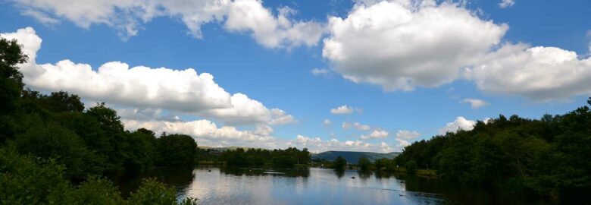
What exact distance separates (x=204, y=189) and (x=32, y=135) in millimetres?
27756

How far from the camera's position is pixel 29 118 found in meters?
54.2

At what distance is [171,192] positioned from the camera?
1221 cm

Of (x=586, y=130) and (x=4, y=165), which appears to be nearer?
(x=4, y=165)

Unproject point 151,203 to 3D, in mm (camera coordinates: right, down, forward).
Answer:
(-4648, 3233, 12047)

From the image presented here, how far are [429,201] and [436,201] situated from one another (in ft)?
3.85

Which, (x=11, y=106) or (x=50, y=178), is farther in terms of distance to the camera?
(x=11, y=106)

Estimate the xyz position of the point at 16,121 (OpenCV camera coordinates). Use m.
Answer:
(-36.97, 2.56, 49.53)

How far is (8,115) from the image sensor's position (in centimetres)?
4694

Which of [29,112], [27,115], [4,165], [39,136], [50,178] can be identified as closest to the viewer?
[50,178]

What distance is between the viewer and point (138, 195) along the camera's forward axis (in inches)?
496

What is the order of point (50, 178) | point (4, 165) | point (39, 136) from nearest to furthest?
point (50, 178), point (4, 165), point (39, 136)

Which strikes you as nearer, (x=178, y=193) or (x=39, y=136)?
(x=39, y=136)

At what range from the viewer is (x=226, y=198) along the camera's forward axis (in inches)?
2124

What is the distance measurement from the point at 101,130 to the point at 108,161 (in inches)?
290

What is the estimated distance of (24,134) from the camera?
46250mm

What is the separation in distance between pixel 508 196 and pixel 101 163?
71176mm

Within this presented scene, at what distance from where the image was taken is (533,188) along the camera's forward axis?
204 ft

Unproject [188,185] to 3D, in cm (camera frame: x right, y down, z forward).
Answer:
(-2031, 1572, 7088)

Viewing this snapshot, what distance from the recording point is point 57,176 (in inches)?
695

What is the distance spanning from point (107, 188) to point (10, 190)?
4.56m

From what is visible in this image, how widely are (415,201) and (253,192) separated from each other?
88.5 feet

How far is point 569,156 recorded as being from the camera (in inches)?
1912
